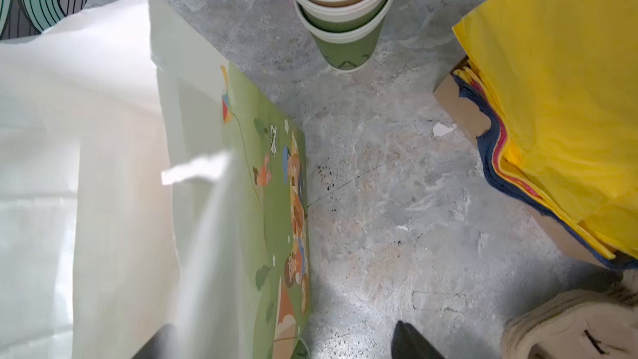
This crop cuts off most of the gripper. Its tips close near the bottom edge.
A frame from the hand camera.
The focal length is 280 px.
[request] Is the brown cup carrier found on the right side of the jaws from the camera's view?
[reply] Yes.
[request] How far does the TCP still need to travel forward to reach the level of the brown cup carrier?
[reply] Looks like 3.9 in.
